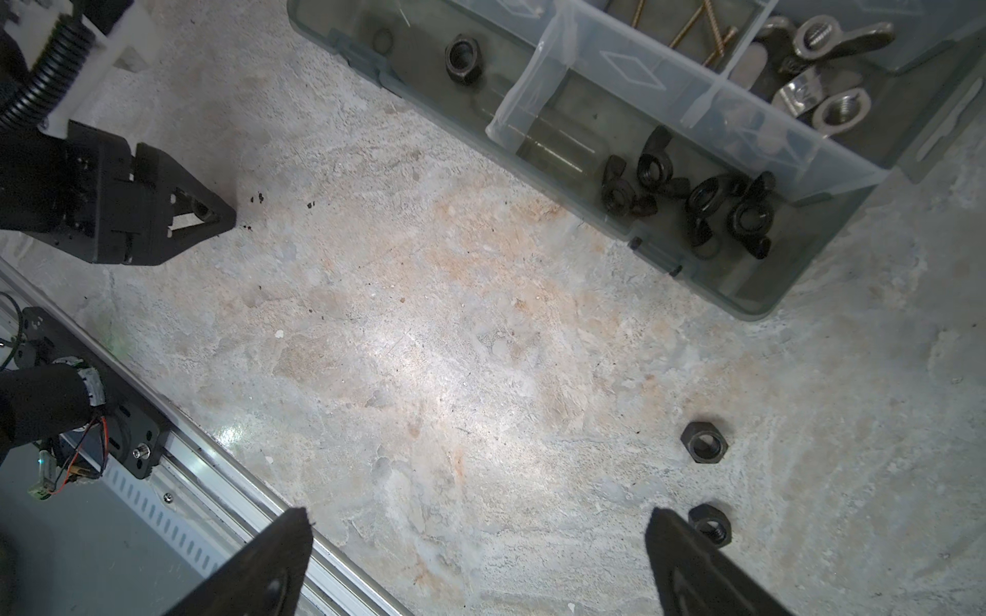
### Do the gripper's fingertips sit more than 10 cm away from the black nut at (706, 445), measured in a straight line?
yes

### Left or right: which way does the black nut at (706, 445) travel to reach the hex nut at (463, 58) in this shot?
left

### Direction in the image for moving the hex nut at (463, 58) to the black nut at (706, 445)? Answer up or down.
down

